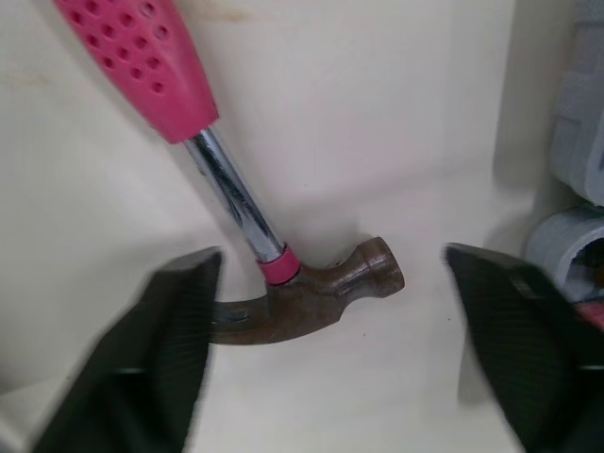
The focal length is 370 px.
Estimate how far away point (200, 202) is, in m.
0.105
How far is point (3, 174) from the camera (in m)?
0.091
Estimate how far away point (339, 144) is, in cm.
10.5
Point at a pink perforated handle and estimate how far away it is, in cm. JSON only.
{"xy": [139, 41], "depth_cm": 7.4}
